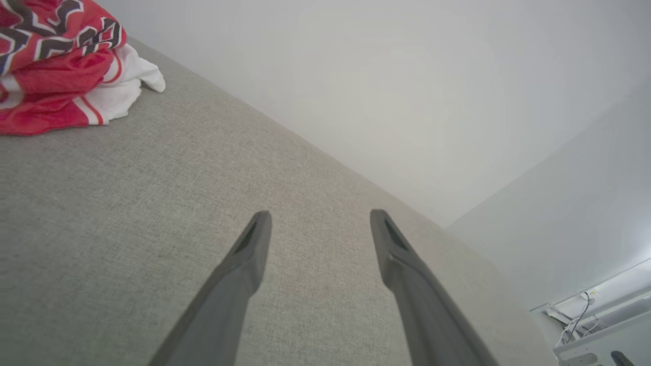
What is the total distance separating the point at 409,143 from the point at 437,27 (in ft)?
0.844

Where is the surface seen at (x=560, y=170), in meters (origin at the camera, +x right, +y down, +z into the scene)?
(0.670, -0.014, 0.689)

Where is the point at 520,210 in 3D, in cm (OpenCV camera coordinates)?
(61.6, 11.4, 77.5)

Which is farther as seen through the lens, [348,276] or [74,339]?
[348,276]

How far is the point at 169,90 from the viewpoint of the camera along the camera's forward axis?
0.298 m

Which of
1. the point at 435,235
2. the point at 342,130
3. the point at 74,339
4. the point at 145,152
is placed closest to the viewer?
the point at 74,339

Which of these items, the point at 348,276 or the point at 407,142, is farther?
the point at 407,142

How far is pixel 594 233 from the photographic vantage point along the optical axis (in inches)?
31.06

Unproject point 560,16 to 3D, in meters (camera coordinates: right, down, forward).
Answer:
(0.443, -0.300, 0.445)

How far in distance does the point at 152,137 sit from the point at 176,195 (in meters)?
0.071

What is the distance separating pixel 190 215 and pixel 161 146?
8.0 cm

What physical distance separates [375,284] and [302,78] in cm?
42.4

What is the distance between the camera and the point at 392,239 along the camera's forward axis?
0.083 metres

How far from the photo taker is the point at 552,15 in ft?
1.461

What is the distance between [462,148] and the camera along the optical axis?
0.637m

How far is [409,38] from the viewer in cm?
47.6

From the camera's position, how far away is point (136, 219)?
175 millimetres

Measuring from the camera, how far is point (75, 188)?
16.7 cm

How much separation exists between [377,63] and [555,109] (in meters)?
0.451

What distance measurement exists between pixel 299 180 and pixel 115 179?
17.7 centimetres

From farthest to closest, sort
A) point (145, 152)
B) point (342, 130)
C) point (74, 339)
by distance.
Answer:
point (342, 130) > point (145, 152) > point (74, 339)

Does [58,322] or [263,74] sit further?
[263,74]

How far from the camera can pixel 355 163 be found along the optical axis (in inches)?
25.76
